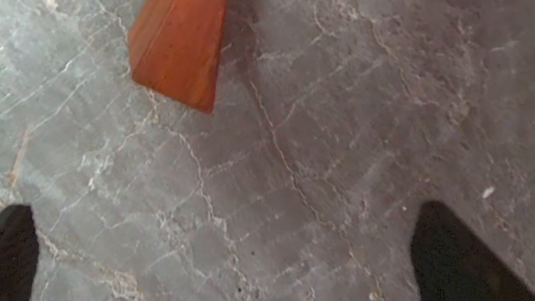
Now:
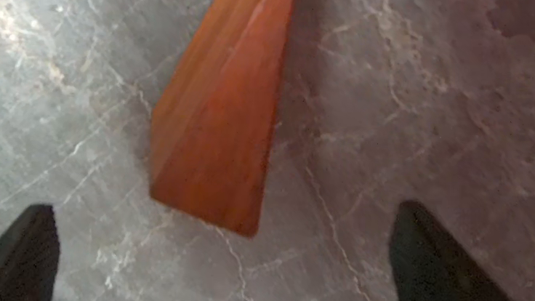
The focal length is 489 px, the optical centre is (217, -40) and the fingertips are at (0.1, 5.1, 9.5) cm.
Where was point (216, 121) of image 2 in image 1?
[182, 17]
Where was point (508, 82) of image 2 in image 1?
[403, 11]
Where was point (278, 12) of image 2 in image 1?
out of view
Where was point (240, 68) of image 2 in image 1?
out of view
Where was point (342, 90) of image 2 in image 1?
[277, 17]
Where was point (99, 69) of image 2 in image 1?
out of view
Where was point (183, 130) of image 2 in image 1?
[157, 27]
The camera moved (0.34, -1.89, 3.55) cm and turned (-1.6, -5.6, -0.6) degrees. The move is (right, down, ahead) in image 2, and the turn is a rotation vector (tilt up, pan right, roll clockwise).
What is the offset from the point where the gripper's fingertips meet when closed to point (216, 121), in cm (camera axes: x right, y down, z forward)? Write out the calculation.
Match in image 1: (182, 17)
Lens distortion: small
Corrected for the turn = (182, 17) rotated by (1.6, 5.6, 0.6) degrees = (229, 3)
Parallax in y = 3 - 121 = -118 px
Pixels from centre = 3 - (-40) = 43 px
Depth = (focal length × move down - pixels from centre × move ahead) / parallax = (489 × (-1.89) - 43 × 3.55) / (-118) = (-924.21 - 152.65) / (-118) = -1076.86 / (-118) = 9.1 cm
Right of the camera ≈ 0.0 cm
Down from the camera ≈ 2.8 cm
Offset = (right, down, depth) - fingertips = (0.0, 2.8, 9.1) - (0.1, 5.1, 9.5) = (-0.1, -2.3, -0.4) cm
If I closed now, would that point be between the fingertips? no
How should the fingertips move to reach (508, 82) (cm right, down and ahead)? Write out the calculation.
Match in image 1: (403, 11)
Lens distortion: small
Corrected for the turn = (403, 11) rotated by (1.6, 5.6, 0.6) degrees = (459, 1)
Parallax in y = 1 - 82 = -81 px
Pixels from centre = 1 - (-40) = 41 px
Depth = (focal length × move down - pixels from centre × move ahead) / parallax = (489 × (-1.89) - 41 × 3.55) / (-81) = (-924.21 - 145.55) / (-81) = -1069.76 / (-81) = 13.2 cm
Right of the camera ≈ 7.9 cm
Down from the camera ≈ 3.1 cm
Offset = (right, down, depth) - fingertips = (7.9, 3.1, 13.2) - (0.1, 5.1, 9.5) = (7.8, -2.0, 3.7) cm
If I closed now, would that point be between the fingertips? no
